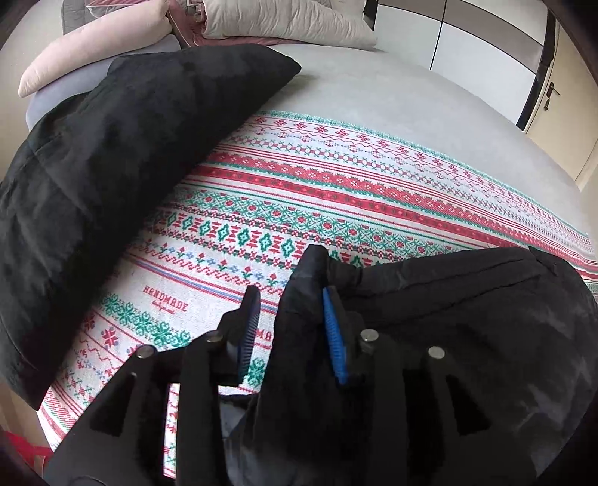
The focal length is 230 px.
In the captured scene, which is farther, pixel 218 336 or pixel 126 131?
pixel 126 131

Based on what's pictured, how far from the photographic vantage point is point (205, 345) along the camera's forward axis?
0.237 ft

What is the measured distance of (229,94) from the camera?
238mm

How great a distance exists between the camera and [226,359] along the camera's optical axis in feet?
0.232

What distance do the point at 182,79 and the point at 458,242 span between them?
0.349 metres

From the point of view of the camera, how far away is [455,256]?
15.8 cm

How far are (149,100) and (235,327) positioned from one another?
9.23 inches

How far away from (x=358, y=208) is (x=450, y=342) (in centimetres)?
13.8

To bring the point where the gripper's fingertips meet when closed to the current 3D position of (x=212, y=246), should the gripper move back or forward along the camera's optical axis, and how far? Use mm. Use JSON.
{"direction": "forward", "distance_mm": 44}

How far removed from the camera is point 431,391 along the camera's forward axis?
52mm

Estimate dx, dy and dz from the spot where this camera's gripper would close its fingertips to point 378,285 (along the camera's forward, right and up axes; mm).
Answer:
(21, 61, 2)

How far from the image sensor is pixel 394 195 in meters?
0.210

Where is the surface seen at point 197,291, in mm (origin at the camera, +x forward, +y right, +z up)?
(155, -69, -38)

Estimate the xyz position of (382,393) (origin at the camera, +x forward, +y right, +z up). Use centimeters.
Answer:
(5.2, 2.6, -4.4)

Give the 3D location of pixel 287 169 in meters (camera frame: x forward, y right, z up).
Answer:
(0.224, -0.005, 0.070)

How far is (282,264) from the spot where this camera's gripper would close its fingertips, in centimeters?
4.2

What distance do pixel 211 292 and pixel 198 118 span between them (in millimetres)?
176

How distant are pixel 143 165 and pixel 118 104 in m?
0.101

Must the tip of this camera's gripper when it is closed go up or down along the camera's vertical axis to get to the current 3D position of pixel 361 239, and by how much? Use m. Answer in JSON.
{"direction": "up", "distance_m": 0.035}

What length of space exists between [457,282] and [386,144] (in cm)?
19.2

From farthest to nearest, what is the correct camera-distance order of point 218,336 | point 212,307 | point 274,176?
point 274,176 → point 212,307 → point 218,336

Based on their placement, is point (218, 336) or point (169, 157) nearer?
point (218, 336)

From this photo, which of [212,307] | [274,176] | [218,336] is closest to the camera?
[218,336]

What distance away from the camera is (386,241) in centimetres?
18.1

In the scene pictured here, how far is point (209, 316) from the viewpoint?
0.477 ft

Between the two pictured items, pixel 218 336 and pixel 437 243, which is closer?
pixel 218 336

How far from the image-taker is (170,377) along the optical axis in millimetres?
66
